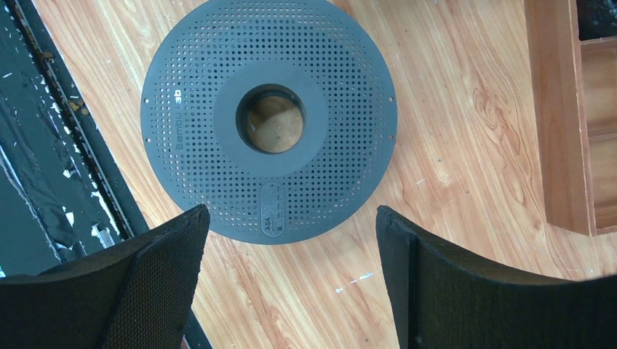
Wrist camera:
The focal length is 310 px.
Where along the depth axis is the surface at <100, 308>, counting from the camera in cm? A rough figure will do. Approximately 7 cm
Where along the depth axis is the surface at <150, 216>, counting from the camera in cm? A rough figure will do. Approximately 31 cm
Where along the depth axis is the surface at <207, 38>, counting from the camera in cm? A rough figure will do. Approximately 24 cm
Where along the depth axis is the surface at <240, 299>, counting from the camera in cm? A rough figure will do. Approximately 32 cm
